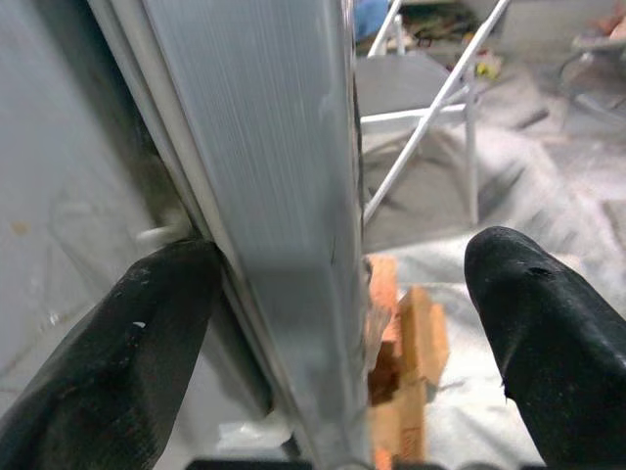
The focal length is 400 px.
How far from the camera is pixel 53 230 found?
0.086 m

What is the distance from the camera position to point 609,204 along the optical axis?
1.208 m

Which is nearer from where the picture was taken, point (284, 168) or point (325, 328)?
point (284, 168)

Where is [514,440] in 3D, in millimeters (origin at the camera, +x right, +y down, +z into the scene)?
(392, 410, 790)

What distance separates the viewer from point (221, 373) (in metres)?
0.128

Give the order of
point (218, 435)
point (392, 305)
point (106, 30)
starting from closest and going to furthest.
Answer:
point (106, 30) < point (218, 435) < point (392, 305)

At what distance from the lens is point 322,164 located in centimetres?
8.0

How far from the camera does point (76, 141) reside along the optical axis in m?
0.073

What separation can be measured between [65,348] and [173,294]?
1.9 centimetres

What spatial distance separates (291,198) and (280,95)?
0.022m

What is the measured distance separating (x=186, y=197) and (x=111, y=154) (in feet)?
0.054

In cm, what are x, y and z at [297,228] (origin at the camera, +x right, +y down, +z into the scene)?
(-0.5, -0.2, 8.9)

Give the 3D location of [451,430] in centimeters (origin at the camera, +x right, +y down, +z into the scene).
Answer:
(27.4, 40.1, 81.1)

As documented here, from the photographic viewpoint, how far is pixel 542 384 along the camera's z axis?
0.069 metres

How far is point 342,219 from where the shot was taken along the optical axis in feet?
0.303

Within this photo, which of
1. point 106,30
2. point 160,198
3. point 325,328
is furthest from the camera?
point 325,328

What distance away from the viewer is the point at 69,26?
66 mm

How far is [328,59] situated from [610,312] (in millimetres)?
64

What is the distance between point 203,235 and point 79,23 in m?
0.047

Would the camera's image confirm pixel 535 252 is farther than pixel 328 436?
No

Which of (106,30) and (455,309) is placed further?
(455,309)

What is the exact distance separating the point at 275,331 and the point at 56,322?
2.24 inches

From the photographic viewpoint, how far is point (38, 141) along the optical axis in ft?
0.236
